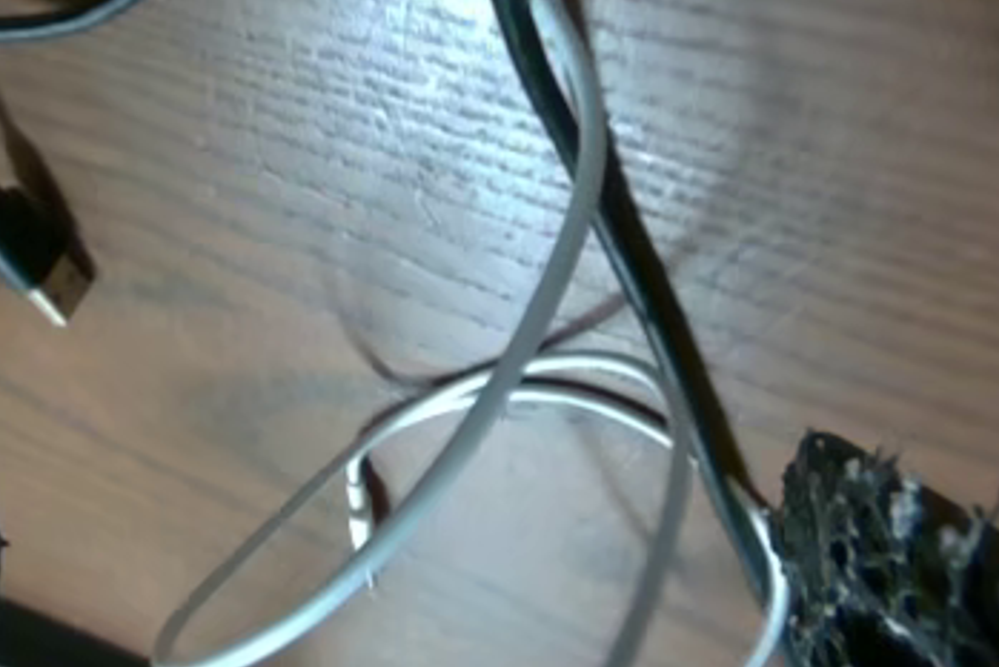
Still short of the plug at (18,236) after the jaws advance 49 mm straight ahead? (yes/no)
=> yes
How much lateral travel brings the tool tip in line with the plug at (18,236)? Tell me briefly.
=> Measured sideways from the fingers, the position of the plug at (18,236) is 73 mm left.
